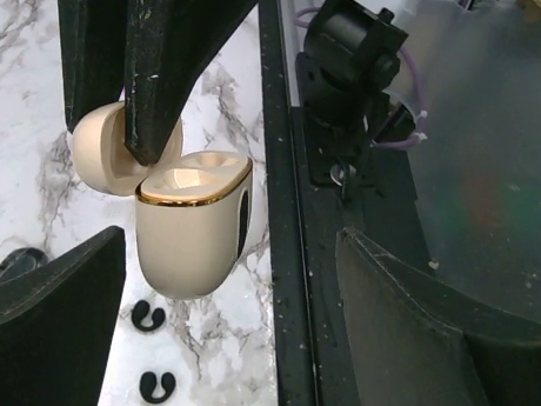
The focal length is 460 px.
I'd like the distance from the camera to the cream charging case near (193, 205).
about 101 millimeters

